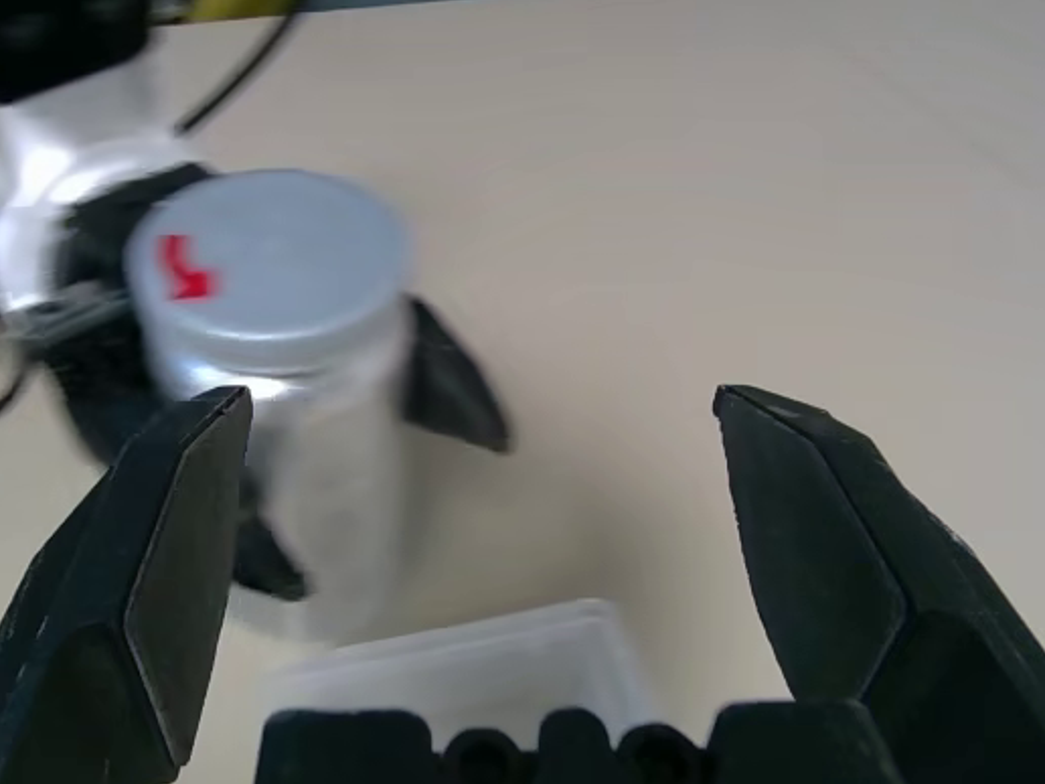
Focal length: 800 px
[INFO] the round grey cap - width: 53 millimetres
